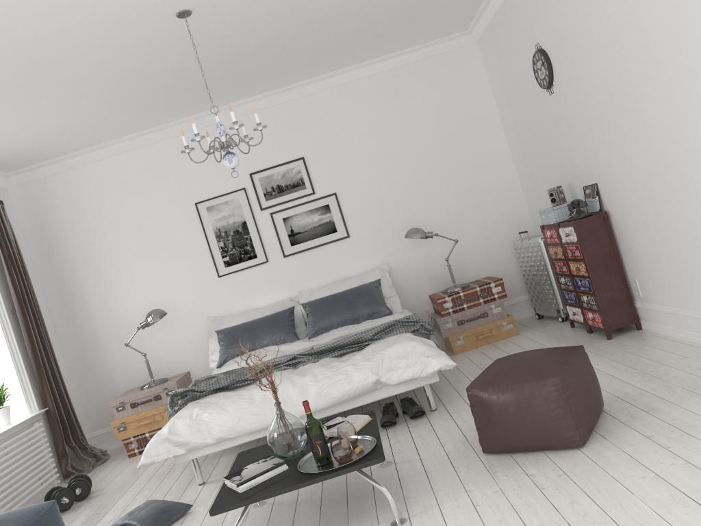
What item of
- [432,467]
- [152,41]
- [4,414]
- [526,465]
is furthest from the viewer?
[4,414]

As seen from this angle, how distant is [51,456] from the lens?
5359mm

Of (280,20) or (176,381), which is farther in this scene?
(176,381)

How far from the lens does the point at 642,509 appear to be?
7.30ft

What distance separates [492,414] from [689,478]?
918mm

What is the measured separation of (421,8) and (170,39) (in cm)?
219

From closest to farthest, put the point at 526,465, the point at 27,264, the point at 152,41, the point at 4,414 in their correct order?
the point at 526,465, the point at 152,41, the point at 4,414, the point at 27,264

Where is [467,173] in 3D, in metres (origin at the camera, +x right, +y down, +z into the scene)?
(1.22, -0.94, 6.36)

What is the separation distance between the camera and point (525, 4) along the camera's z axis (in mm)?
4881

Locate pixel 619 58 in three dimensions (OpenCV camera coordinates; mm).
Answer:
(1673, -1272, 3779)

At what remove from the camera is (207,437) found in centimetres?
400

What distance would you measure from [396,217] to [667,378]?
339 centimetres

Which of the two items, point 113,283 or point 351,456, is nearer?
point 351,456

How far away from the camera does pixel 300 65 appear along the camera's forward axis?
5710 mm

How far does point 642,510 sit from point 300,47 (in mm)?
4367

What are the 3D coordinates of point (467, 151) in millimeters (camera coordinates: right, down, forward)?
(1228, -1163, 6349)

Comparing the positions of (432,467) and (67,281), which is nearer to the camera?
(432,467)

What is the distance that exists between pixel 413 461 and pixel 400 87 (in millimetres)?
4159

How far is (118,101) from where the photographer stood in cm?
517

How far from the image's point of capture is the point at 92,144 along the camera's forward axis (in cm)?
615

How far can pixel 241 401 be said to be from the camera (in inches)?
161

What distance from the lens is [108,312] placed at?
6313 millimetres

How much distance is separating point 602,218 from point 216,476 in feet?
11.1
